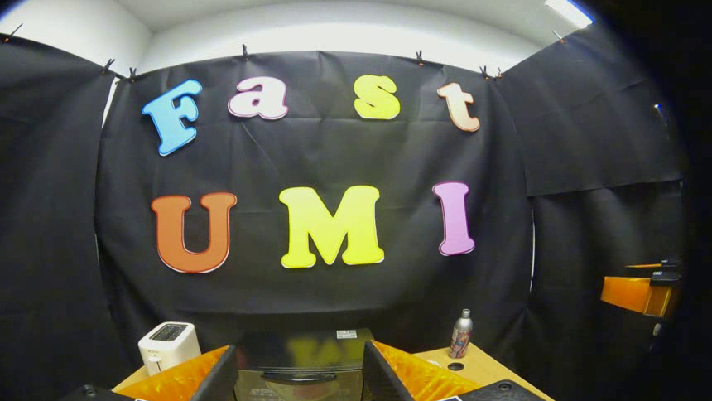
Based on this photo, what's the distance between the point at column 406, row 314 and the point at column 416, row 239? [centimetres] 28.8 cm
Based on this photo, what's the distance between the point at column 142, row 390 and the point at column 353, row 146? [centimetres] 91.1 cm
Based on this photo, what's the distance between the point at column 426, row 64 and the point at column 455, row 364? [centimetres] 131.7 cm
